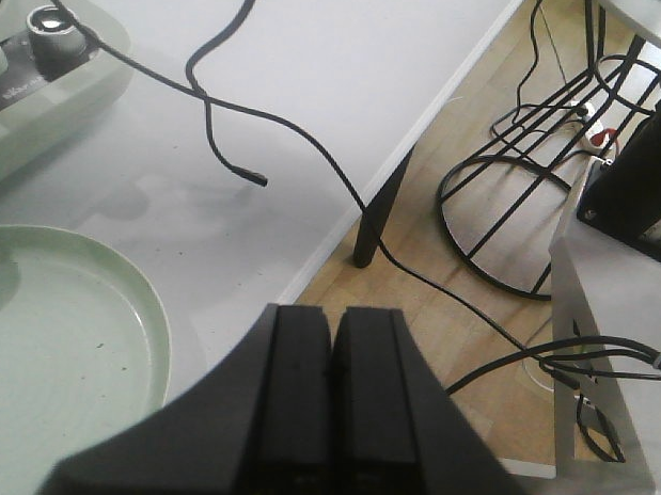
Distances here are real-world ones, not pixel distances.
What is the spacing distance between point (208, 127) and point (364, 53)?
0.604ft

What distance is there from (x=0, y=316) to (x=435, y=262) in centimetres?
113.3

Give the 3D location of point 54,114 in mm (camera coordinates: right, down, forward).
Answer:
(-174, -84, 333)

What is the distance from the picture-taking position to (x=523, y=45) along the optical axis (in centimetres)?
194.9

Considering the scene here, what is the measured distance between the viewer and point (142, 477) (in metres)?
0.061

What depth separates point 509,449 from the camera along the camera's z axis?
1128mm

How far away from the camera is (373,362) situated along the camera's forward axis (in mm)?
92

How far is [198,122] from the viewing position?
0.423 meters

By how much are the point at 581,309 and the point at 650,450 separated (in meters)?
0.104

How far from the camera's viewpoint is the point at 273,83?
0.462 meters

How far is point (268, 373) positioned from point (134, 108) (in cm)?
38.4

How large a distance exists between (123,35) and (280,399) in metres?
0.367

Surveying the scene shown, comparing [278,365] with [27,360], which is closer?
[278,365]

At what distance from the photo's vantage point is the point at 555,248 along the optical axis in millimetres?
435

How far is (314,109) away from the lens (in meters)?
0.456

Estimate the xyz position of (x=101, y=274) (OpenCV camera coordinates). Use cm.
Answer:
(-14.2, 1.7, 33.0)

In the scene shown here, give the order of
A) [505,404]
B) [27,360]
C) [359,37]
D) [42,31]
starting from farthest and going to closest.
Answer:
[505,404]
[359,37]
[42,31]
[27,360]

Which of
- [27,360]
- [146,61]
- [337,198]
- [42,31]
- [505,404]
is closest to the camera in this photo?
[27,360]

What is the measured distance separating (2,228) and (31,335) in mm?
68

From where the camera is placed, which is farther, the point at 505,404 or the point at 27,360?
the point at 505,404

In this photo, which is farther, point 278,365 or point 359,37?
point 359,37

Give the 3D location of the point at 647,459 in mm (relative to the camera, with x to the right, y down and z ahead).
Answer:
(204, 136, 344)

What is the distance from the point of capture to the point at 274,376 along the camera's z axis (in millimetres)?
90
